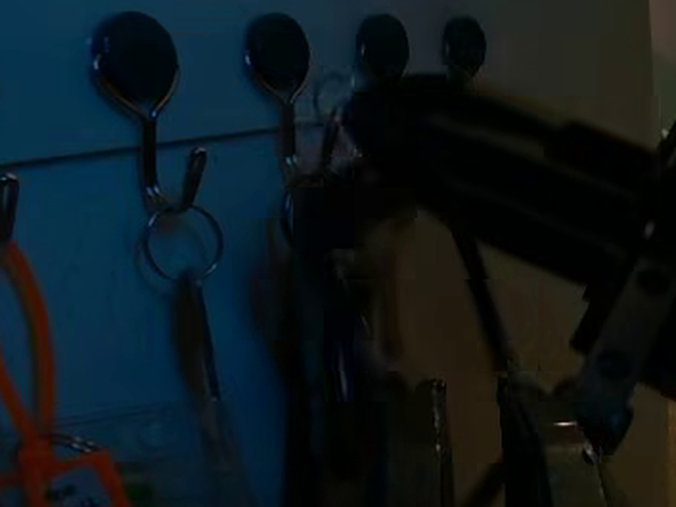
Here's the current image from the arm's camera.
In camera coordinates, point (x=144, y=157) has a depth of 0.18 m.
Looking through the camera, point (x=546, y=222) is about 0.16 m away.
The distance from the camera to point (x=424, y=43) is 0.26 m.
